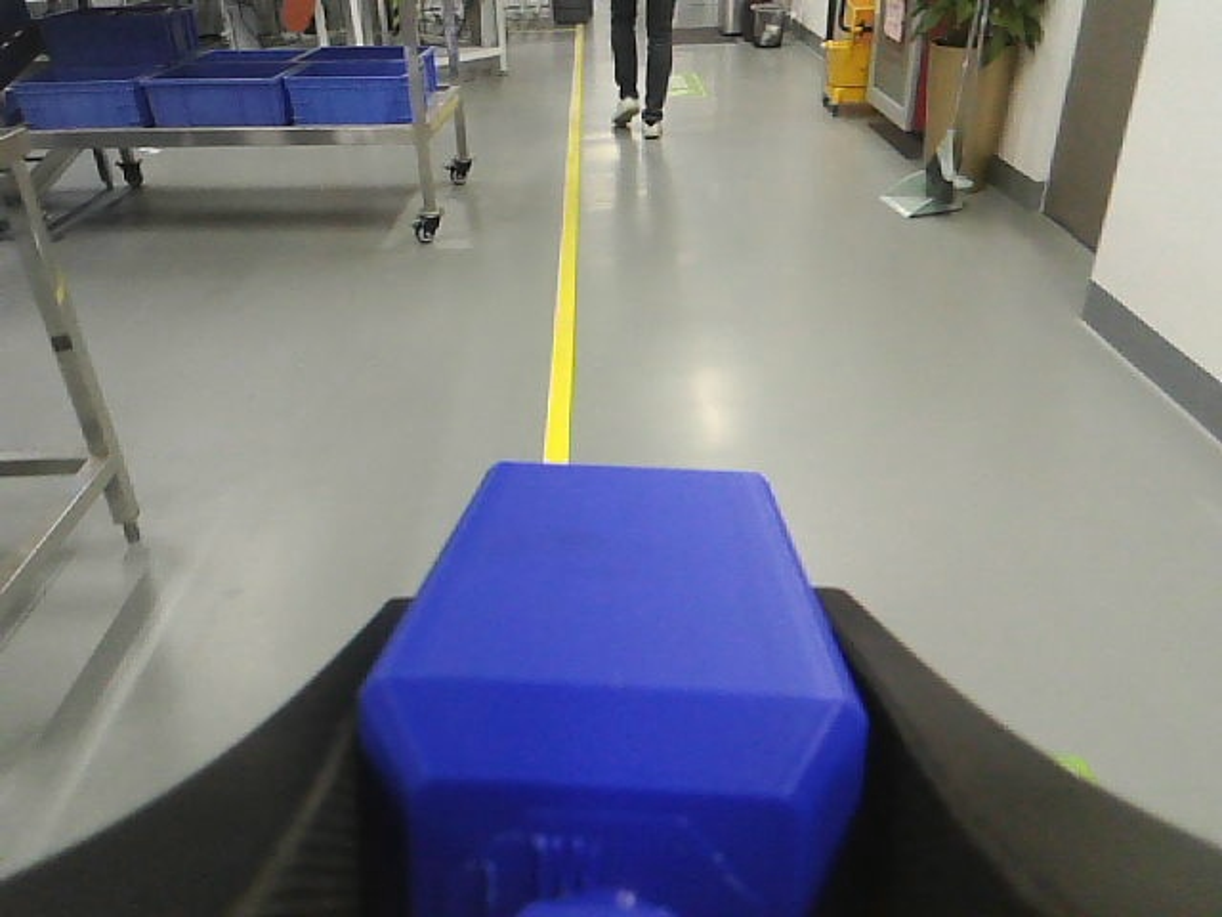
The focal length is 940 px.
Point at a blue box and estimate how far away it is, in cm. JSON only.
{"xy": [613, 705], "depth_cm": 8.4}
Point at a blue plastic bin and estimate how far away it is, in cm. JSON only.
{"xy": [222, 94], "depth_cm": 316.2}
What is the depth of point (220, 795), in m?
0.077
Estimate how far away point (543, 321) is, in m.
2.709
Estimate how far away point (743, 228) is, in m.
3.391
